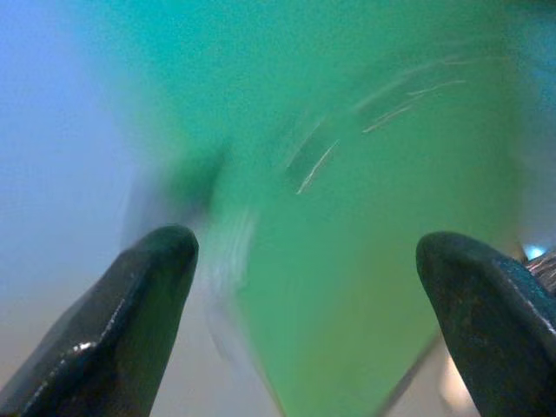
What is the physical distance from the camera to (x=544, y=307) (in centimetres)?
6.0

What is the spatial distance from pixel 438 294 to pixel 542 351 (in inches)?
1.13

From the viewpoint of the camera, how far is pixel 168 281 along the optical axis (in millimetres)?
78

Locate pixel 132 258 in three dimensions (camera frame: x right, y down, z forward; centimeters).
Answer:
(-3.1, 1.1, 7.5)

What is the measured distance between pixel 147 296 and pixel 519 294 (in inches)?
2.66

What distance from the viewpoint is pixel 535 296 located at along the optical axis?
0.062 metres

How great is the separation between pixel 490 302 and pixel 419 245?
0.036 metres

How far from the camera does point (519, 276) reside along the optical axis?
0.216ft

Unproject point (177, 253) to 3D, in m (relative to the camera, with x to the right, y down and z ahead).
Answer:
(-0.024, 0.011, 0.084)

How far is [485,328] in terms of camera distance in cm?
7.3

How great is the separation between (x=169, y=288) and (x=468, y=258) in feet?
0.214

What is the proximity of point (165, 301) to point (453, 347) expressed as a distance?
0.069m

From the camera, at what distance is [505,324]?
0.214ft

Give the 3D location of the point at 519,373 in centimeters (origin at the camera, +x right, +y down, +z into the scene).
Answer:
(4.5, 3.1, 6.6)

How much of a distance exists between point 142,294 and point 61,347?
0.048 ft

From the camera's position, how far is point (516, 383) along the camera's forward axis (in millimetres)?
66

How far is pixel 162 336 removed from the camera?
0.081m

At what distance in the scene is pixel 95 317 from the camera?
62 millimetres
